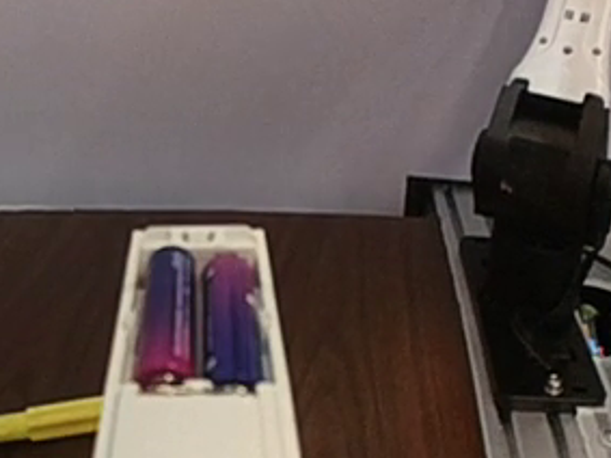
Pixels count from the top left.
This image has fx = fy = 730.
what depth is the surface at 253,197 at 68.7 centimeters
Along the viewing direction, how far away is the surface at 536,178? 40.0 centimeters
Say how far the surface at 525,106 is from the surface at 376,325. 17.1 centimeters
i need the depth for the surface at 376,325 47.8 centimeters
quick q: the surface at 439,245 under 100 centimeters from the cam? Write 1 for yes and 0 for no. 1
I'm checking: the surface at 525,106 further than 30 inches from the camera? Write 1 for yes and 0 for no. 0
